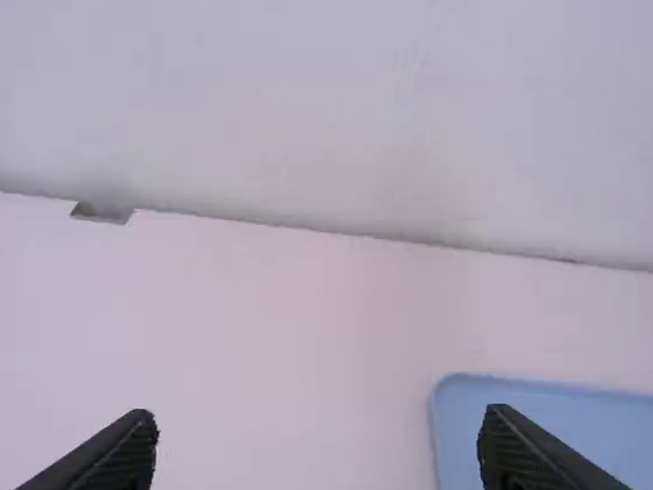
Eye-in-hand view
Tell me the depth offset from the surface at (650, 15) to the surface at (232, 212). Answer: 163 mm
What's the z-distance of the surface at (228, 178) from the camera? Answer: 543 mm
What's the spatial distance between the surface at (525, 329) and the surface at (650, 15)? Answer: 304 mm
How do the surface at (97, 401) and the surface at (525, 329) compare, which is closer to the camera? Answer: the surface at (97, 401)
i need the depth for the surface at (203, 349) Answer: 414 mm
What's the camera depth reading for the surface at (361, 247)? Answer: 547 mm
